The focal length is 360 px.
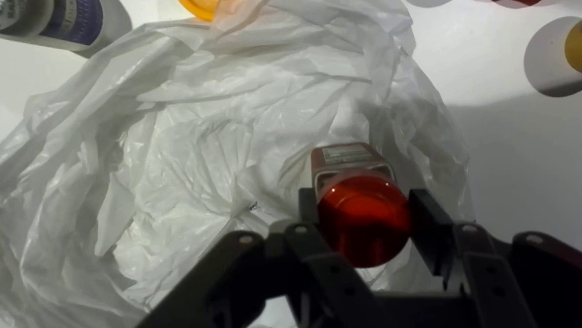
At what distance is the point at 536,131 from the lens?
0.257 metres

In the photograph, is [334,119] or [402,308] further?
[334,119]

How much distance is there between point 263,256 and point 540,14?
25.0cm

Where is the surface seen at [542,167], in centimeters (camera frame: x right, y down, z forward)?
(18.3, 0.2, 26.2)

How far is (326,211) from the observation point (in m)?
0.160

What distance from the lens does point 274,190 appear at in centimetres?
25.2

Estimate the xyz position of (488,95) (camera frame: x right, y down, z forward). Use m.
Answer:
(0.139, -0.048, 0.253)

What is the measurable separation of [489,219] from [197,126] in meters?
0.228

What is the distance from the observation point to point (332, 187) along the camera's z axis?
0.533ft

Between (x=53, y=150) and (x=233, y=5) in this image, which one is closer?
(x=233, y=5)

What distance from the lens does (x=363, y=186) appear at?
0.158 m

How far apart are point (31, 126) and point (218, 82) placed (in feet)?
0.373

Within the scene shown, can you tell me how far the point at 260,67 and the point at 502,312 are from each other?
20.8 centimetres

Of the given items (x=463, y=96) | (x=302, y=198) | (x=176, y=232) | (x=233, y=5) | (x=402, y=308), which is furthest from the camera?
(x=176, y=232)

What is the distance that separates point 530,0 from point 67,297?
359 millimetres

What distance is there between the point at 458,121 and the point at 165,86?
20.8 centimetres

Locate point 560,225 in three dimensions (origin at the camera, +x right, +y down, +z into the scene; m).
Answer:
(0.203, 0.046, 0.270)

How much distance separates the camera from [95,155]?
250 millimetres

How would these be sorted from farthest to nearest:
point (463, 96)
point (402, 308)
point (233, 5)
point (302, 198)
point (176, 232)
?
point (176, 232), point (463, 96), point (233, 5), point (302, 198), point (402, 308)

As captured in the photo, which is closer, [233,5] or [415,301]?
[415,301]

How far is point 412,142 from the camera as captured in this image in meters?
0.221

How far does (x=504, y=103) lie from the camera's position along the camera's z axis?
25.4 cm

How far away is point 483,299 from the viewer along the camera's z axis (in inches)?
3.32
